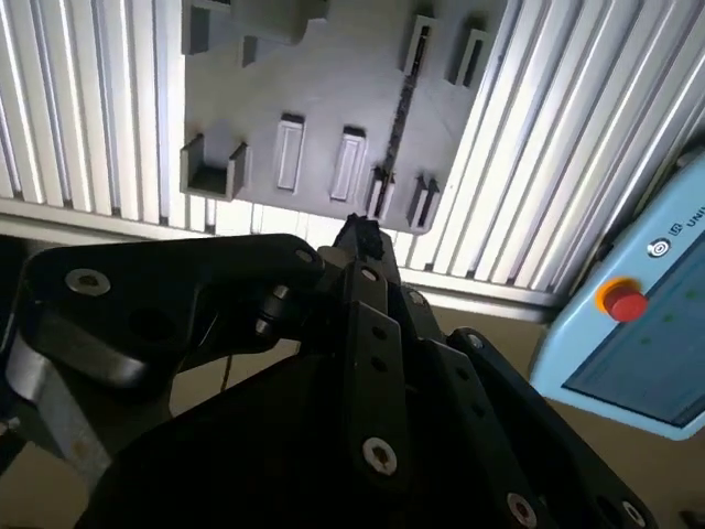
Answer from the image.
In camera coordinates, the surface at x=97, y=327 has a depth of 6.5 centimetres.
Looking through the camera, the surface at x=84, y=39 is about 30.3 centimetres away.
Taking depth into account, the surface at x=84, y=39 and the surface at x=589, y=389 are 51.9 centimetres apart.
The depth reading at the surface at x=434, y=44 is 29.7 centimetres.
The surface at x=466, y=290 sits 41.3 centimetres from the camera.
